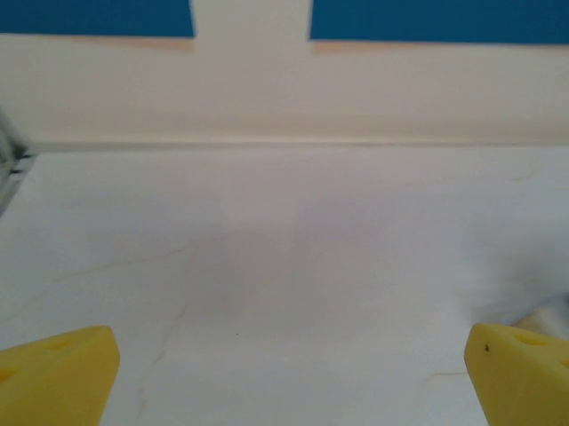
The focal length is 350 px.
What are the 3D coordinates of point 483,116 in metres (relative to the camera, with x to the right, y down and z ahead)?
(0.268, -0.130, 0.468)

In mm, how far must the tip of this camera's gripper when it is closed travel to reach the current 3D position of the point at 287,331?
214

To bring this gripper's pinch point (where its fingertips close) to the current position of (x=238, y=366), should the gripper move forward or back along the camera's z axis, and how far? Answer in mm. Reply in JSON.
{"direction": "forward", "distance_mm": 183}

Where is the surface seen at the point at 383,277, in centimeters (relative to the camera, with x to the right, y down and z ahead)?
(9.5, 6.2, 33.5)

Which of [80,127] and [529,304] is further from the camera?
[80,127]

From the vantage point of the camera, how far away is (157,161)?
0.433 m

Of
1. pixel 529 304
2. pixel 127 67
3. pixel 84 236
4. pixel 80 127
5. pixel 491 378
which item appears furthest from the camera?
pixel 80 127

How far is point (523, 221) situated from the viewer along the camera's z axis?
1.276 ft

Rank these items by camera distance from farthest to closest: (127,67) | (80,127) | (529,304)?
1. (80,127)
2. (127,67)
3. (529,304)

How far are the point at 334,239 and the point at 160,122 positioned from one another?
27.3cm

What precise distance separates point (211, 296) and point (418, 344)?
184 millimetres

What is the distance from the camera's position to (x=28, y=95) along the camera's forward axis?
0.418 meters

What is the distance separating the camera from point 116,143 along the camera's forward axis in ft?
1.498

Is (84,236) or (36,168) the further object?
(36,168)

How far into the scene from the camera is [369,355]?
0.939 ft

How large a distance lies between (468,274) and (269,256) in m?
0.195

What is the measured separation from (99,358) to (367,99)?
16.81 inches

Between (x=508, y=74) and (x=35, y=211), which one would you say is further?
(x=508, y=74)

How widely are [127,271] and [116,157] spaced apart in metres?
0.175

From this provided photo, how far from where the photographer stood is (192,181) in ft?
1.354

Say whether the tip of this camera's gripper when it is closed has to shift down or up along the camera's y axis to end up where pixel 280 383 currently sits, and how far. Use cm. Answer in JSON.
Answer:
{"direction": "down", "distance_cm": 9.8}

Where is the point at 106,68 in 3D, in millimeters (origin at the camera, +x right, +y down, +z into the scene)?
(-206, -166, 399)

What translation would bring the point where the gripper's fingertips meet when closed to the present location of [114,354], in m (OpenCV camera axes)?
(-0.048, 0.004, 0.000)

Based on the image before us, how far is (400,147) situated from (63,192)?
418mm

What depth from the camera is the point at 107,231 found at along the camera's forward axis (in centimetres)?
36.0

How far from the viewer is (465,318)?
31.0cm

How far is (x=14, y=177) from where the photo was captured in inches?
16.11
